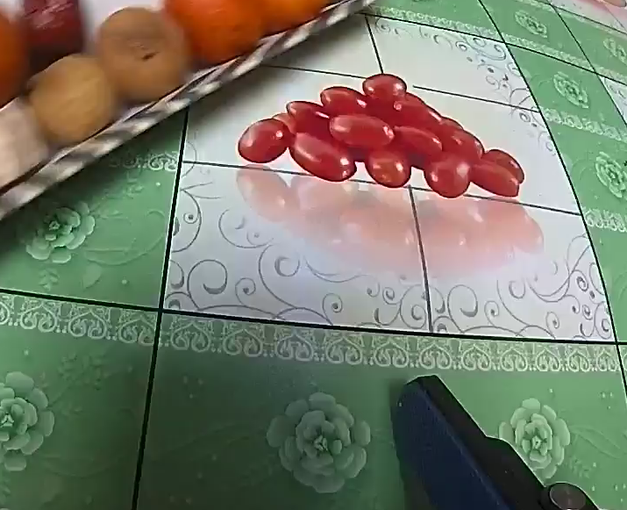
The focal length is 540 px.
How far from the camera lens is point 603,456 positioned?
12.8 centimetres

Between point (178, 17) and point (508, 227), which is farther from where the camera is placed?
point (508, 227)

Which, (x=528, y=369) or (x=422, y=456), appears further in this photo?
(x=528, y=369)

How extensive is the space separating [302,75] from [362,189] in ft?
0.17

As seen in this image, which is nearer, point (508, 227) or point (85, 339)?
point (85, 339)

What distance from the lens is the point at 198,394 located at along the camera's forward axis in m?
0.11

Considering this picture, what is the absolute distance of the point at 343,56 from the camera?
0.627ft

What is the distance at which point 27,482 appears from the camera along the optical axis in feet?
0.30

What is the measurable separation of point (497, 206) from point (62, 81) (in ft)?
0.43

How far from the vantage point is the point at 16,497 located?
0.09 metres

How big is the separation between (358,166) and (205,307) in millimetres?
66

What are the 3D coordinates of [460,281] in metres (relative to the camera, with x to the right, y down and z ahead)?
(0.041, 0.007, 0.146)

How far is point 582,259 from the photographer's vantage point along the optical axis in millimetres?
163

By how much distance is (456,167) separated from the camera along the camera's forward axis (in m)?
0.17

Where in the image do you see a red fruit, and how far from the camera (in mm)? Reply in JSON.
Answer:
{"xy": [52, 7], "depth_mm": 114}

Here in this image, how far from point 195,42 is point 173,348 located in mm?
84

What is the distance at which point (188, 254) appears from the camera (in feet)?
0.43

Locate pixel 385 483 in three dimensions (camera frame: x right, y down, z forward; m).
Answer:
(0.018, 0.050, 0.112)
